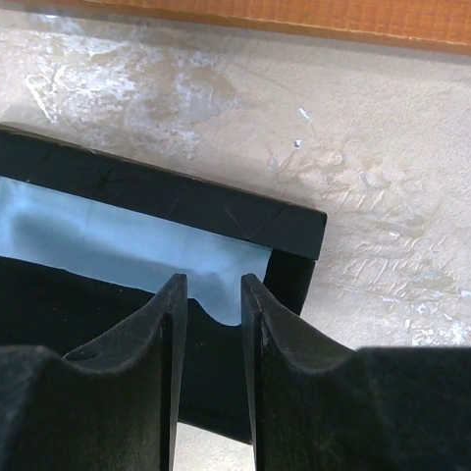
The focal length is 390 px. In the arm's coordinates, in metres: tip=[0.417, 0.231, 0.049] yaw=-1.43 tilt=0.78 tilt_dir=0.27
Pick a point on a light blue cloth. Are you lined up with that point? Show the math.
Light blue cloth: at (29, 223)
Where the gripper would land, going straight down: (222, 266)
Error right in the picture ≈ -0.091 m
Error up in the picture ≈ 0.020 m
Picture right, in the arm's axes = (cos(yaw), sin(yaw)) = (cos(-1.43), sin(-1.43)) = (0.140, -0.990)
Picture up, in the arm's axes = (-sin(yaw), cos(yaw)) = (0.990, 0.140)
Move = error right · picture right + error up · picture up = -0.091 · (0.140, -0.990) + 0.020 · (0.990, 0.140) = (0.007, 0.093) m
Target = tip + move = (0.417, 0.231) + (0.007, 0.093) = (0.424, 0.324) m
Length of the move = √(0.007² + 0.093²) = 0.093 m
Lined up (within 0.02 m)? 0.093 ≥ 0.02, so no
